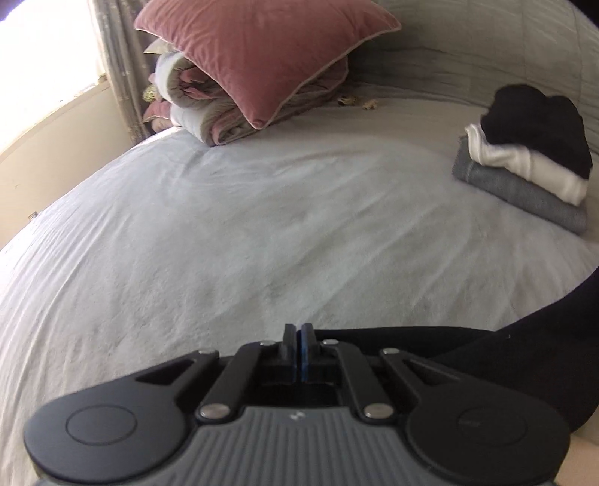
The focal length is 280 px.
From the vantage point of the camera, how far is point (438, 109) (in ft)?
1.627

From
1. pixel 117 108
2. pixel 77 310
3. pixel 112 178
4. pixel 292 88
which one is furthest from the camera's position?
pixel 117 108

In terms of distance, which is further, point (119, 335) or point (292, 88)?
point (292, 88)

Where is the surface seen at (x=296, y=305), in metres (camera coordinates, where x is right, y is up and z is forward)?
(-0.001, -0.034, 0.228)

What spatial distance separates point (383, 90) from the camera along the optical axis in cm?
63.8

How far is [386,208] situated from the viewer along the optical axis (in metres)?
0.293

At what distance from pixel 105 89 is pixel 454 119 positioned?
6.927ft

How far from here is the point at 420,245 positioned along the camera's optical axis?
9.68 inches

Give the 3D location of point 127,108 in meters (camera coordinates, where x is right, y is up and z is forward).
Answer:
(-1.138, 1.047, 1.413)

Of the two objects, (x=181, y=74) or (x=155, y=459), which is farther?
(x=181, y=74)

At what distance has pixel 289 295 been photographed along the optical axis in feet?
0.780

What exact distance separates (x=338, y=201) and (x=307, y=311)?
6.07 inches

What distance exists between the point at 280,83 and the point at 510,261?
0.478 meters

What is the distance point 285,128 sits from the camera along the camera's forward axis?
57.9 cm

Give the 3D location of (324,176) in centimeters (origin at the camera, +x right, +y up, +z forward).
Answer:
(3.8, 12.0, 37.0)

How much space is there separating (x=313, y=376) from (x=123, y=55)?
2131mm

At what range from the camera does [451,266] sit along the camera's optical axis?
221 millimetres

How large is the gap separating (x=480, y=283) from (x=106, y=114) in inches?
87.34

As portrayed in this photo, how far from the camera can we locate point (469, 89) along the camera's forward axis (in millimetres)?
477

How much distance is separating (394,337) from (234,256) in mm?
184

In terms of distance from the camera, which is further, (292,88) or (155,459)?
(292,88)

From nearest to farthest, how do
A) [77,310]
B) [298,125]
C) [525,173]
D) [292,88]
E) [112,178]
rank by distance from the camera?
1. [525,173]
2. [77,310]
3. [292,88]
4. [298,125]
5. [112,178]

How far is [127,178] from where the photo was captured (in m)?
0.618
